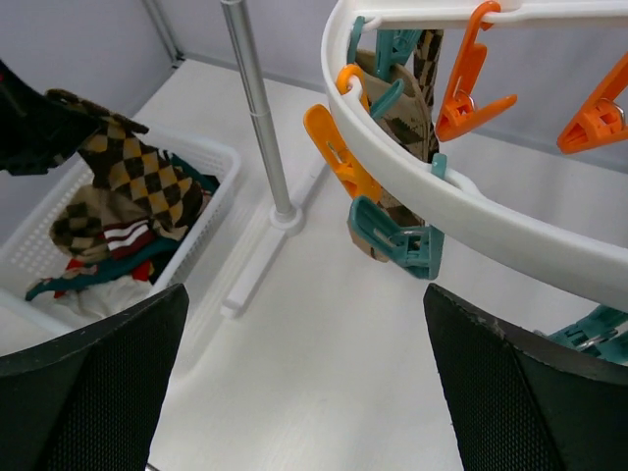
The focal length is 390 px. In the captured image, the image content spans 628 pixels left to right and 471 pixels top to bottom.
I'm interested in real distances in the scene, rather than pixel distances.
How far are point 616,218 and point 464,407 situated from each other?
2.137 feet

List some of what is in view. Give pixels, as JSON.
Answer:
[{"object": "hanger", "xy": [510, 236]}]

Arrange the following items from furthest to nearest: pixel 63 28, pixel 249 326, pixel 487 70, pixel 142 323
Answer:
pixel 63 28
pixel 487 70
pixel 249 326
pixel 142 323

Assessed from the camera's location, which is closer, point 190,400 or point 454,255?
point 190,400

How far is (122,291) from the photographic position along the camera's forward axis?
0.59m

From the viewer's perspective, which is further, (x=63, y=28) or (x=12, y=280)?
(x=63, y=28)

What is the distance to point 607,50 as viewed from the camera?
1.716ft

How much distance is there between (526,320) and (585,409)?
1.772 ft

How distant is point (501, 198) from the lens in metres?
0.63

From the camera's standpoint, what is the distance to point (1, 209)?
0.71m

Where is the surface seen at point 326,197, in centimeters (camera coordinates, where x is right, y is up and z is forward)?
(2.1, 7.1, 66.9)

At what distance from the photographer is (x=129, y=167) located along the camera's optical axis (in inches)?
18.40

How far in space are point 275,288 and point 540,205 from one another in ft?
1.47

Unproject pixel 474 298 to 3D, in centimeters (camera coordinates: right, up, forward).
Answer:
(23.3, -8.7, 55.5)

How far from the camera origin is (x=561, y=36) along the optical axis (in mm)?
532

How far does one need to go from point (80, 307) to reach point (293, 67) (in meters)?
0.61

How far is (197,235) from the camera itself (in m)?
0.54

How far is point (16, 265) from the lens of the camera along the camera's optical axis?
567 mm
